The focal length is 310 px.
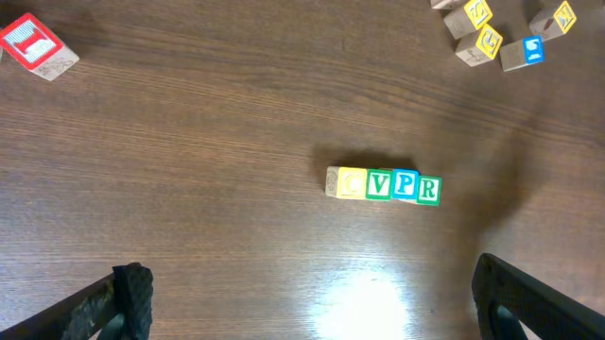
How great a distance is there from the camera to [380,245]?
344 millimetres

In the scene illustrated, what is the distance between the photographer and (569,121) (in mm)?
433

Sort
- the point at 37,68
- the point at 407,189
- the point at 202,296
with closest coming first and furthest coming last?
the point at 37,68 < the point at 202,296 < the point at 407,189

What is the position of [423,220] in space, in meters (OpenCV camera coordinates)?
(0.143, 0.059, 0.362)

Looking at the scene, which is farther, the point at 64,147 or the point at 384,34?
the point at 384,34

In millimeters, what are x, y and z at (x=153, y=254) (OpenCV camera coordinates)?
(-133, 75, 273)

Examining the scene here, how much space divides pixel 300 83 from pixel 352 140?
0.263ft

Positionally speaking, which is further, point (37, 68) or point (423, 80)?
point (423, 80)

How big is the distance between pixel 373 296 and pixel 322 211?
0.118 meters

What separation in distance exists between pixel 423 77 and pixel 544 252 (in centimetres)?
30.9

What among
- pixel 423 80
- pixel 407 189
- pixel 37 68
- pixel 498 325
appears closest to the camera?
pixel 498 325

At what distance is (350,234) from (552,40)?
1.286 ft

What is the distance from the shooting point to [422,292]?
365 millimetres

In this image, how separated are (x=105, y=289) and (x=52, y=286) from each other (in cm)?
23.9

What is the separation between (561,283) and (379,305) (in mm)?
304

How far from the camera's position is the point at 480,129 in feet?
1.256

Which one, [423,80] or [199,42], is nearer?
[199,42]

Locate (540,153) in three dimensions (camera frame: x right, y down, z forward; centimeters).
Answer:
(32.6, -2.4, 41.8)

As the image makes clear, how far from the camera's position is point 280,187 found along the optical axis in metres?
0.306

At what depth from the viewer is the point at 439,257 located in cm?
37.1

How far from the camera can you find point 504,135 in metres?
0.396

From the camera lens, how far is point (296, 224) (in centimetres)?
31.3

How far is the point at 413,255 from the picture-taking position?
14.14 inches
